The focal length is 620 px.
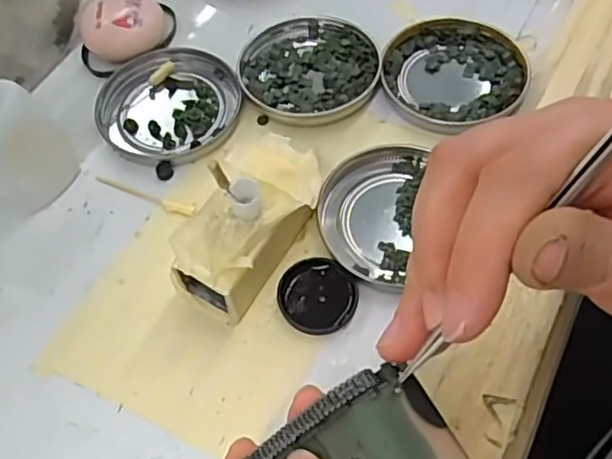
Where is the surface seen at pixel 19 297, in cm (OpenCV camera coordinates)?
(-13.7, 3.2, 29.3)

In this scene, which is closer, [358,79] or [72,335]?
[72,335]

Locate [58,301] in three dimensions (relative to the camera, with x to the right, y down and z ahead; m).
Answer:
(-0.117, 0.034, 0.292)

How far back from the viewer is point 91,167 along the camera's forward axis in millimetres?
332

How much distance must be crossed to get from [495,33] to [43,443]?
1.034 feet

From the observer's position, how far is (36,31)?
357mm

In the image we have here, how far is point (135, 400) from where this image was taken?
0.877 feet

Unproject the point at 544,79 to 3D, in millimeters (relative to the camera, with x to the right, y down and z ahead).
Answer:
(131, -82, 346)

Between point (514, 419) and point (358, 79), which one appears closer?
point (514, 419)

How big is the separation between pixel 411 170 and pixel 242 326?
11.8cm

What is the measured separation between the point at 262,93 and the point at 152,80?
66 mm

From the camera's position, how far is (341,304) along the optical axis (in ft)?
0.927

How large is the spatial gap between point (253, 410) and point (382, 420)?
0.328ft

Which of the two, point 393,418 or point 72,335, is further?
point 72,335

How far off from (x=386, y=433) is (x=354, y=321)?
106mm

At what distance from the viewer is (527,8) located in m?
0.384

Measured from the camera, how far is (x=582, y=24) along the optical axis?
36.8cm

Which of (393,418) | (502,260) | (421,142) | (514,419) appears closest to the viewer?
(502,260)

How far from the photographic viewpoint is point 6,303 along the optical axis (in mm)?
292

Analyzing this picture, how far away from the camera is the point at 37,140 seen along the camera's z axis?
29.6cm

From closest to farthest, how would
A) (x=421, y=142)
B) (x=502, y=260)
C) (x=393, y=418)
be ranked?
(x=502, y=260) → (x=393, y=418) → (x=421, y=142)

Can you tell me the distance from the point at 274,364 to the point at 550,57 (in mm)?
233

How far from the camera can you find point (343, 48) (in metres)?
0.362
